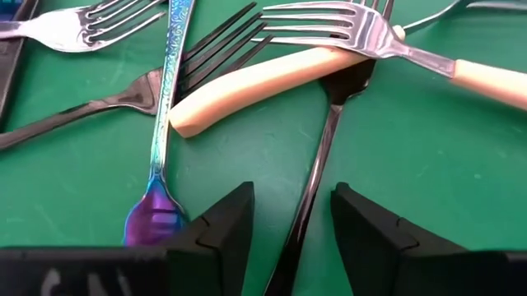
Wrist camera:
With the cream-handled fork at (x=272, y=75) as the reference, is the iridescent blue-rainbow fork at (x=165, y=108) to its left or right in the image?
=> Left.
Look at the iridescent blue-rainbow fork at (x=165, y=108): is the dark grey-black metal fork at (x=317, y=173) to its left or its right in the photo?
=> Right.
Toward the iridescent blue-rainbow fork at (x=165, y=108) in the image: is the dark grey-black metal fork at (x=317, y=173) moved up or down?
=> Up.
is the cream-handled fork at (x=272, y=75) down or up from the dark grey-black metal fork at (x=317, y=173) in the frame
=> Up.
